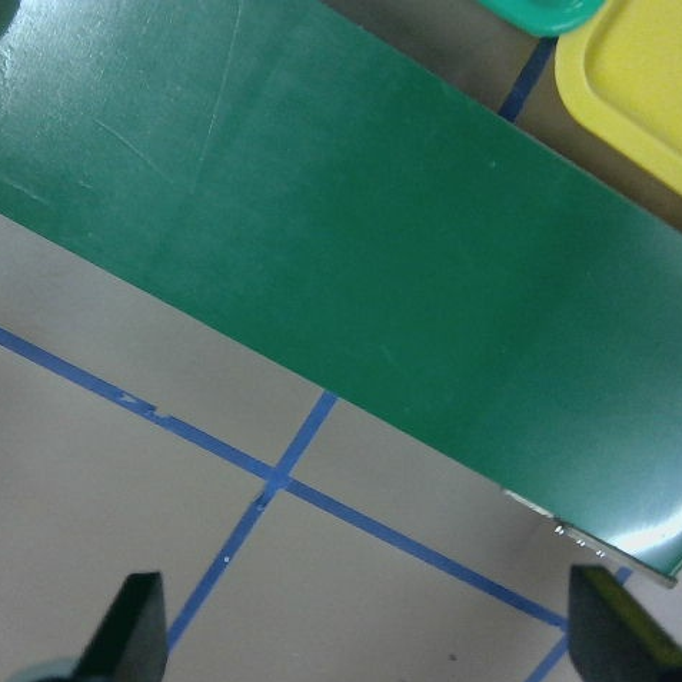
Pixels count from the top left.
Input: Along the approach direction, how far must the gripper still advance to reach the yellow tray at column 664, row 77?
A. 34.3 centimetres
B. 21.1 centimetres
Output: B
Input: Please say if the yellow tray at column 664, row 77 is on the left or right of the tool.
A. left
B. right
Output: B
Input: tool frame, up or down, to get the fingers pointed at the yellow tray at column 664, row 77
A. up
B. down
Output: A
